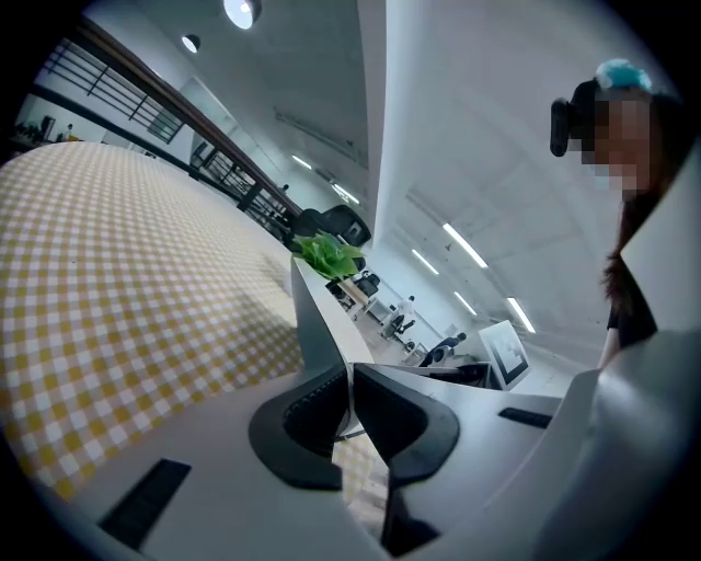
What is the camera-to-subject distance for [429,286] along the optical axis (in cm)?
565.0

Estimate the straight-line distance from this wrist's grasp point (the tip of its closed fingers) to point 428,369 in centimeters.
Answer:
6.3

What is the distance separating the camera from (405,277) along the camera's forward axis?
18.508 ft

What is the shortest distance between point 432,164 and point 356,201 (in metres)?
3.08

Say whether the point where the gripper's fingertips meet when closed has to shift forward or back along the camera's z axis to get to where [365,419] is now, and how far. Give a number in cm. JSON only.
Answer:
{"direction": "back", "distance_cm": 2.4}

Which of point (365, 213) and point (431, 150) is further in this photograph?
point (365, 213)

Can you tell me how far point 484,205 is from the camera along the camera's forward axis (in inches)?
103.56

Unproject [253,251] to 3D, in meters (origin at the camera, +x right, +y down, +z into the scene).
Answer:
(-0.289, -0.090, 0.447)

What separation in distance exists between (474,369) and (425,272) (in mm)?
6145

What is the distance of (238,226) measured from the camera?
1.635 ft

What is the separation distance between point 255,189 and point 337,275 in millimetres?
981

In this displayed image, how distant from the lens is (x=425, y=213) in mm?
4074

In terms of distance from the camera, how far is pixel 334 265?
1.404 feet

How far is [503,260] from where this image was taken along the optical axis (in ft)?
10.94

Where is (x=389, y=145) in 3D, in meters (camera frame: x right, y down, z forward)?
(0.458, -1.623, 1.613)

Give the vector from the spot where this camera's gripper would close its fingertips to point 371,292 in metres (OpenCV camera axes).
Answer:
(0.488, 0.193, 3.764)

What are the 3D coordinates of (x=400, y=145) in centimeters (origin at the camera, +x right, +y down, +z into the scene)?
(65.4, -180.7, 177.6)

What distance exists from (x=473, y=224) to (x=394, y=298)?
130.93 inches

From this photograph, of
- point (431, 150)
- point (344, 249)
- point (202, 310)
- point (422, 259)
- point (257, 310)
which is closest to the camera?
point (202, 310)

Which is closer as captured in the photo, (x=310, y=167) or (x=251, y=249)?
(x=251, y=249)

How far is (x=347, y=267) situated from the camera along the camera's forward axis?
46.4cm

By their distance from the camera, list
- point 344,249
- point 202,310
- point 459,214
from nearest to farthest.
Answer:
point 202,310 < point 344,249 < point 459,214

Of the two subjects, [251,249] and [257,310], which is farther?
[251,249]

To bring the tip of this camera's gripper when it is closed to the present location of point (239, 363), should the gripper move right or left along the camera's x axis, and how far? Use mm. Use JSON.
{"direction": "left", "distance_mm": 135}

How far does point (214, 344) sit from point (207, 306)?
2.35 inches

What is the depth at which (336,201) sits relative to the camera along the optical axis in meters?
5.43

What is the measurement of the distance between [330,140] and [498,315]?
791.6 cm
